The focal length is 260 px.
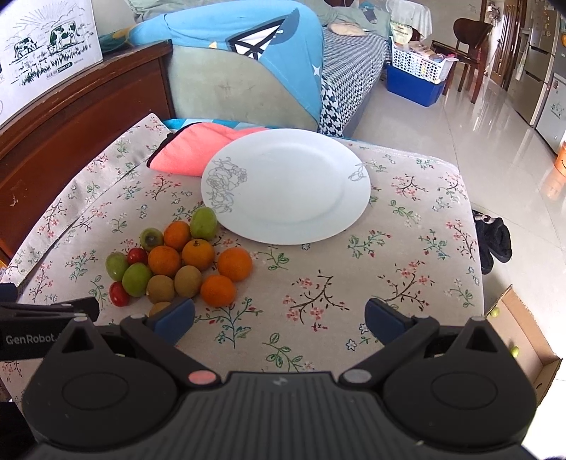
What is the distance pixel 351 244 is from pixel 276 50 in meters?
0.328

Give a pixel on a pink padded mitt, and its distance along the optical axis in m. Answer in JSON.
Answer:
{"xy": [191, 150], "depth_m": 0.351}

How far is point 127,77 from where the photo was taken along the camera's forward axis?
13.72 inches

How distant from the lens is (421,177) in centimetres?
34.8

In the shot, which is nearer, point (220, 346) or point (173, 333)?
point (173, 333)

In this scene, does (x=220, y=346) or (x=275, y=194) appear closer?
(x=220, y=346)

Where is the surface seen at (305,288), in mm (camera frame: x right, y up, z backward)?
(24, -45, -233)

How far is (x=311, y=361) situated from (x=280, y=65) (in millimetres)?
418

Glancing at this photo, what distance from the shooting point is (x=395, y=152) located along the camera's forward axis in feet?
1.278

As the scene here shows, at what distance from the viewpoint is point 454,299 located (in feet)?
0.730

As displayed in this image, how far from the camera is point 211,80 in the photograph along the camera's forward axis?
16.96 inches

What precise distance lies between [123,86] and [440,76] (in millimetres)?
1678

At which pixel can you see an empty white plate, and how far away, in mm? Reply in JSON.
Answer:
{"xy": [286, 185], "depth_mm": 318}

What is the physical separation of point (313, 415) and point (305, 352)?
0.542 ft

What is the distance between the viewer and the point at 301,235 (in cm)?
26.3

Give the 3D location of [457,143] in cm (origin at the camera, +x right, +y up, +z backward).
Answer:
(94.4, 49.9, -109.4)

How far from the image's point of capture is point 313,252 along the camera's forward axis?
0.855ft

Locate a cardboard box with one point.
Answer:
(523, 339)

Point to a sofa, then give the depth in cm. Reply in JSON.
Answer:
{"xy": [247, 81], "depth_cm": 41.0}

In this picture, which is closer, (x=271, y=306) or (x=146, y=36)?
(x=271, y=306)

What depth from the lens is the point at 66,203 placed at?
0.294 m
